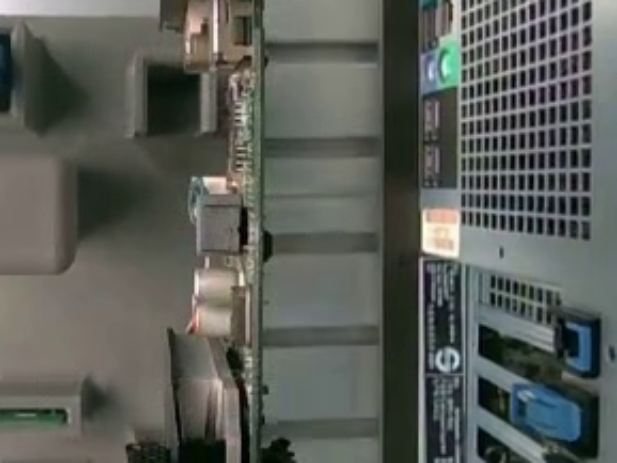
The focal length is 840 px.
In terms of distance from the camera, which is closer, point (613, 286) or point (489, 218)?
point (613, 286)

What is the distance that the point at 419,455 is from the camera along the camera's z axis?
0.356 metres

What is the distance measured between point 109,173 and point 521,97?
0.161 meters

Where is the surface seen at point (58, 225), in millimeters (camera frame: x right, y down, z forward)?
(-60, -1, 197)

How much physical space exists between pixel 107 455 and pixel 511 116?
0.204m

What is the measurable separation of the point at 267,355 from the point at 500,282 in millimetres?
98

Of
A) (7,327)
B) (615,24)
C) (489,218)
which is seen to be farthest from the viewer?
(7,327)

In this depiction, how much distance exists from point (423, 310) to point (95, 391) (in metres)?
0.138

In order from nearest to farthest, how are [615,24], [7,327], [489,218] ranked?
1. [615,24]
2. [489,218]
3. [7,327]

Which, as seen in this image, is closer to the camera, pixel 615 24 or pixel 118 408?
pixel 615 24

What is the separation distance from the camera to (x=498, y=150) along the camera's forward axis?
0.280 m

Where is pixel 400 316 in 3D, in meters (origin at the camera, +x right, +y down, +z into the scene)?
(0.036, 0.035, 0.353)

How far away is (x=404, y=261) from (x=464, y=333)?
38mm

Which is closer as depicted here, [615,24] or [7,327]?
[615,24]

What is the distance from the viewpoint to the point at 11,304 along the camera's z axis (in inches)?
12.95

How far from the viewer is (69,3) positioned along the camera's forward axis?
334 millimetres

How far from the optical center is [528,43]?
0.847ft

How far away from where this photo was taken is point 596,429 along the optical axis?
224 millimetres

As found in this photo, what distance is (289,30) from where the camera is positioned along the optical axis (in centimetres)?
35.3

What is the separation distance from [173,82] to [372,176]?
101 millimetres

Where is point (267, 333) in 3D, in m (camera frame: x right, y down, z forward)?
(-0.018, 0.043, 0.357)

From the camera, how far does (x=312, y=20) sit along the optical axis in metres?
0.355

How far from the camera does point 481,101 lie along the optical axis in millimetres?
296
